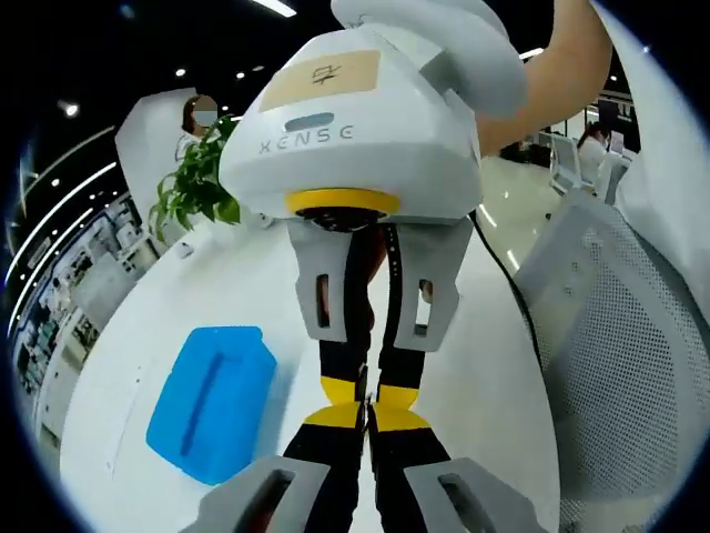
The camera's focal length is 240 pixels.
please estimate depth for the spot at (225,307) About 34.8 centimeters.
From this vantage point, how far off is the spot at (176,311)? About 37.4 centimeters.
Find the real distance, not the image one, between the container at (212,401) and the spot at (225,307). About 18.3 centimeters.
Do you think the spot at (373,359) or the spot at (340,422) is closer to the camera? The spot at (340,422).
